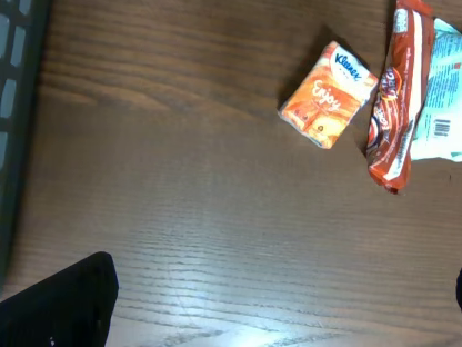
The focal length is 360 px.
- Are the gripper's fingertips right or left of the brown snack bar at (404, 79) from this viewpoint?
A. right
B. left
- B. left
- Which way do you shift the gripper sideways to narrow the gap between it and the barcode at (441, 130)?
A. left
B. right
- B. right
